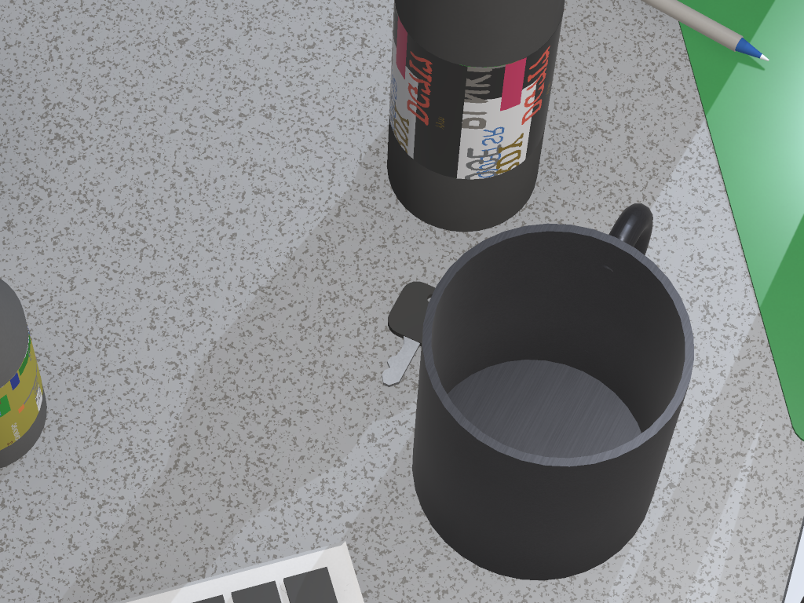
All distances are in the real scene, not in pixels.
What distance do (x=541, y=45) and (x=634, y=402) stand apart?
141 millimetres

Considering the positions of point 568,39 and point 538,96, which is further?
point 568,39

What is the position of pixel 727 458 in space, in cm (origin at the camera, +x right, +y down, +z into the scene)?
(12.1, 5.9, 84.5)

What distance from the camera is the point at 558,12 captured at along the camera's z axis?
2.573ft

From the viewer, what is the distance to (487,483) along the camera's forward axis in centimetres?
75.7

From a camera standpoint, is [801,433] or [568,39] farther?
[568,39]

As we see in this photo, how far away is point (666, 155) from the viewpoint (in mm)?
906

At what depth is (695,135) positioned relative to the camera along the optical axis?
0.911 m

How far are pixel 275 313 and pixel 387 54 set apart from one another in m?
0.127

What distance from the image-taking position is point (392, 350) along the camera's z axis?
86.2 cm

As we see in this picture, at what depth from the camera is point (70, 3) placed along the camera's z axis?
933mm

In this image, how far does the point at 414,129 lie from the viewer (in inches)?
32.98

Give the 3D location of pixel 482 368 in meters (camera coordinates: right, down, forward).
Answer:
(0.030, 0.025, 0.854)

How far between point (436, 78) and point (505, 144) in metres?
0.049

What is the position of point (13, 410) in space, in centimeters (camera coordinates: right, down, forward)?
(-13.8, 3.9, 80.4)

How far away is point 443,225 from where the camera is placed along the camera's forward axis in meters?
0.885

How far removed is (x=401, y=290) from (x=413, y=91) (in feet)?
0.301

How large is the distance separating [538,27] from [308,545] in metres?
0.205

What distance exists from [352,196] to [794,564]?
0.225 meters

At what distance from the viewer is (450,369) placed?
2.727 ft
